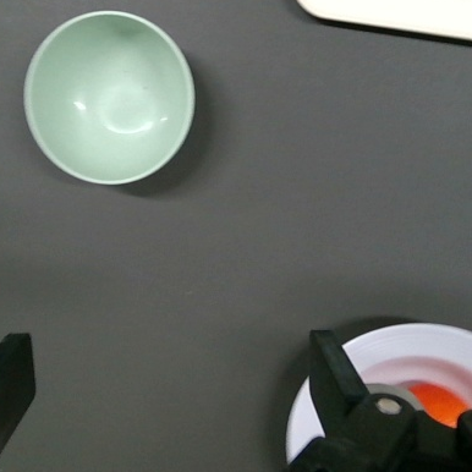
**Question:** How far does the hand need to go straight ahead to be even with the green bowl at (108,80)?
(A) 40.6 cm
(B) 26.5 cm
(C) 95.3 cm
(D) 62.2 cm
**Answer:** B

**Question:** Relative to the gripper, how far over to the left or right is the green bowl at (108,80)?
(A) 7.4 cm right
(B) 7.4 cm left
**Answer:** B

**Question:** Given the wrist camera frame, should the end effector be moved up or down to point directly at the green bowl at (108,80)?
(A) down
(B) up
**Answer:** B

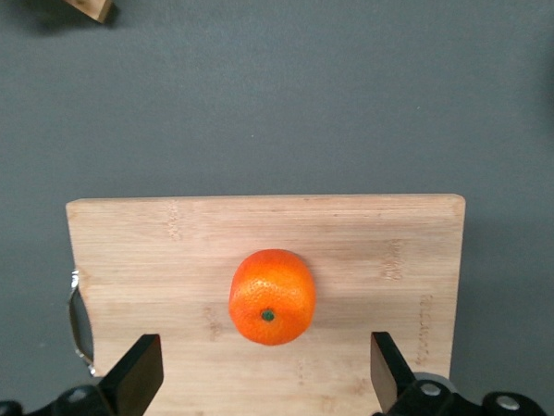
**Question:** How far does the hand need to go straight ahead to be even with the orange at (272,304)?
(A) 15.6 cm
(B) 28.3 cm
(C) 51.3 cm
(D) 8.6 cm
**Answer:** D

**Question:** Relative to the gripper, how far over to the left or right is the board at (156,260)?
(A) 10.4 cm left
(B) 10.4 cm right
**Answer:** A

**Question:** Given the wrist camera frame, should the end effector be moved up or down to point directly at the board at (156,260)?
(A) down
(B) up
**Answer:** B

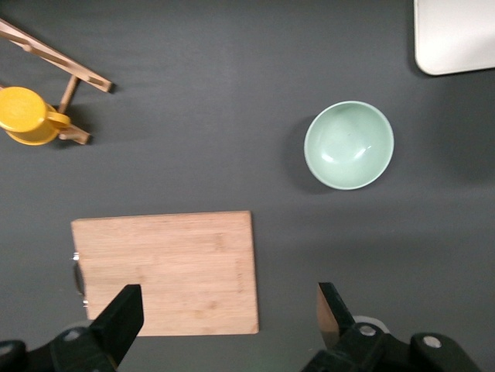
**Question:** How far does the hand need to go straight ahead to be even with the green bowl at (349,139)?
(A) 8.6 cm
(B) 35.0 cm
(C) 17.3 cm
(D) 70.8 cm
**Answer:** B

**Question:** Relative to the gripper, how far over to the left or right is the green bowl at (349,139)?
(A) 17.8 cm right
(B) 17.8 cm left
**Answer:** A

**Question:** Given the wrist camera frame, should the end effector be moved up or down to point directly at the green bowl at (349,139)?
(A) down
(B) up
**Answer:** B

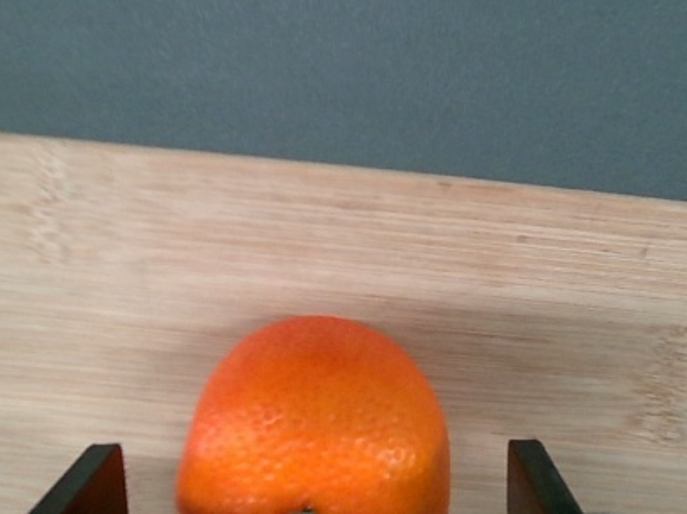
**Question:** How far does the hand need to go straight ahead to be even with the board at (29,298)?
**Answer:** 2.7 cm

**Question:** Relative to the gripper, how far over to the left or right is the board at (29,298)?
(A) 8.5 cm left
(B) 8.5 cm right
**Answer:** A

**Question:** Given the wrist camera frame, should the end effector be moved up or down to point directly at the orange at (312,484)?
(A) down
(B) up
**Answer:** B

